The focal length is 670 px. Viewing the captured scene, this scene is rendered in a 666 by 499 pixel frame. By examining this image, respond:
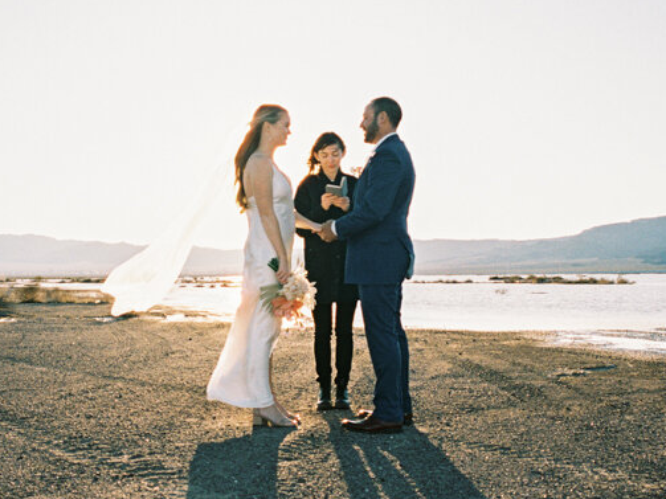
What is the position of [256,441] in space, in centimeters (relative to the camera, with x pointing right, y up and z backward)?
(-59, -144, -503)

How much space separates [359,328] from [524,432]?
333 inches

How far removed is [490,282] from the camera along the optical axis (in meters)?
65.7

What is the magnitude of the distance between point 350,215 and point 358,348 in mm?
5560

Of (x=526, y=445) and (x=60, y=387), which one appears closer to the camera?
(x=526, y=445)

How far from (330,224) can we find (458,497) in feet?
8.33

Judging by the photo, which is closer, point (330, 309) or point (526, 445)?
point (526, 445)

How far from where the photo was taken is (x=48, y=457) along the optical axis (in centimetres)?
442

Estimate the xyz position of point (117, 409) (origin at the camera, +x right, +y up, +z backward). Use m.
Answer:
(-1.98, -1.47, -6.00)

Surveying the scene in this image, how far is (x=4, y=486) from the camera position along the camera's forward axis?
12.4ft

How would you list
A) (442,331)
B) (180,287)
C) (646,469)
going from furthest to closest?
1. (180,287)
2. (442,331)
3. (646,469)

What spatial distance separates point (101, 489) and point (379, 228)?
2801mm

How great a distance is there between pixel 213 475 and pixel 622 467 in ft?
8.44

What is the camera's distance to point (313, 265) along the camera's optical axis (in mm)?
6391

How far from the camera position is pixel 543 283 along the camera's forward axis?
5832 cm

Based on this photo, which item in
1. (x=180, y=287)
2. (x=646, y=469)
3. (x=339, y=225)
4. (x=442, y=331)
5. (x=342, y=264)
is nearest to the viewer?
(x=646, y=469)

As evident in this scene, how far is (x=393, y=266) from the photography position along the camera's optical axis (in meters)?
5.34

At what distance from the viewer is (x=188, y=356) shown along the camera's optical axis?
985cm

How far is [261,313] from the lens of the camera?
18.7 ft

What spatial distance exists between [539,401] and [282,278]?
9.34ft

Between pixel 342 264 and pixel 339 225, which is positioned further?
pixel 342 264

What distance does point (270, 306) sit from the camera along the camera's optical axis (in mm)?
5683

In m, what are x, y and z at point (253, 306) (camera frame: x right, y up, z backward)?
(-0.69, -0.49, -5.70)
